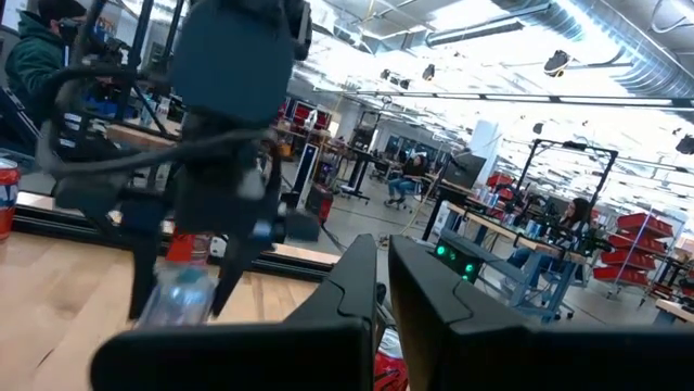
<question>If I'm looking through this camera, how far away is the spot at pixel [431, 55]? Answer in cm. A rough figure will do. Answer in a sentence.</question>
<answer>From the lens, the spot at pixel [431, 55] is about 529 cm away.</answer>
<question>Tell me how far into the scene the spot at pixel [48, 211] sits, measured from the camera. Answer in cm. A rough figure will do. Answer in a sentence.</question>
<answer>Along the camera's viewing axis, the spot at pixel [48, 211] is 63 cm out.</answer>
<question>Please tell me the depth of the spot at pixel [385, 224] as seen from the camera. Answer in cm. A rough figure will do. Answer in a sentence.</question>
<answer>From where the picture was taken, the spot at pixel [385, 224] is about 530 cm away.</answer>
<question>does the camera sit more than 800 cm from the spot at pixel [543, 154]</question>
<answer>nope</answer>
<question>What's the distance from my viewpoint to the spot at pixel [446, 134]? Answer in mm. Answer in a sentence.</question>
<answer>Measured from the camera, the spot at pixel [446, 134] is 5465 mm away.</answer>
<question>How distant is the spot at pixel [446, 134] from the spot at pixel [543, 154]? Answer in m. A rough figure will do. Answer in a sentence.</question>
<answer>A straight line from the spot at pixel [543, 154] to the spot at pixel [446, 134] would be 1.65 m long.</answer>
